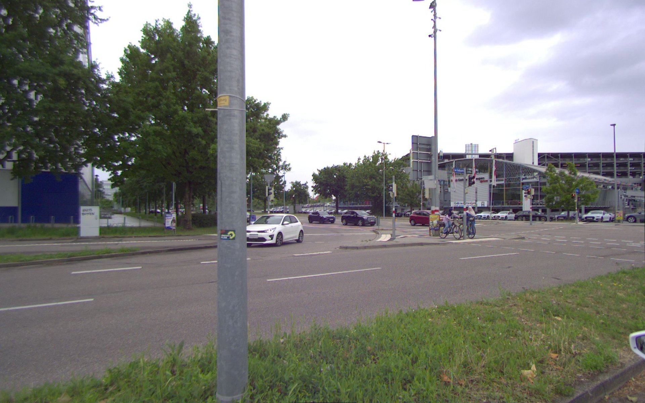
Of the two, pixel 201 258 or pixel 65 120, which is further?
pixel 65 120

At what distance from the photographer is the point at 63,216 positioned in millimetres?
31231

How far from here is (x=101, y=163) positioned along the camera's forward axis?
21.7 m

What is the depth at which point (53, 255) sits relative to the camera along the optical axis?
10.2 m

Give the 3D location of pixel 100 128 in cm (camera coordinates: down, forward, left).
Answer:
(-438, 1984, 1347)

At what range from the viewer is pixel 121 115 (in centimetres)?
2063

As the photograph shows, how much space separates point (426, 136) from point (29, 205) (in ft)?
114

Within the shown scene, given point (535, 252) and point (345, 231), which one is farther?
point (345, 231)

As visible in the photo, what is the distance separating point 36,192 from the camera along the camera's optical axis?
30.1m

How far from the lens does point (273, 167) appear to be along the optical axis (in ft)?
124

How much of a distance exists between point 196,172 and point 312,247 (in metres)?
14.9

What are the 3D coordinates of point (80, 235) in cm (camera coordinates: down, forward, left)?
(145, 1606, 1189)

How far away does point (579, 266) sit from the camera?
27.2ft

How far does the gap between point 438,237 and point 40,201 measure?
114 feet

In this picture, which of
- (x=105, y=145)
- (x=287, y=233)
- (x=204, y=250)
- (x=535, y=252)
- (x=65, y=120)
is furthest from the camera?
(x=105, y=145)

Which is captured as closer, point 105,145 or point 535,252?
point 535,252

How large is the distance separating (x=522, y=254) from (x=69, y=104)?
72.6 ft

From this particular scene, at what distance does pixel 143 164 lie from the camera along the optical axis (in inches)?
943

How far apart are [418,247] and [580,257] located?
15.6 ft

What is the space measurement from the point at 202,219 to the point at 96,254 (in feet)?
66.4

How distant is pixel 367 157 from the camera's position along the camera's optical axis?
217 ft

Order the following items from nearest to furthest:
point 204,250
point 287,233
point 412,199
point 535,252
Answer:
point 535,252
point 204,250
point 287,233
point 412,199

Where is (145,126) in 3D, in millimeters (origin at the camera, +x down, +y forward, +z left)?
(-4508, 19942, 10814)
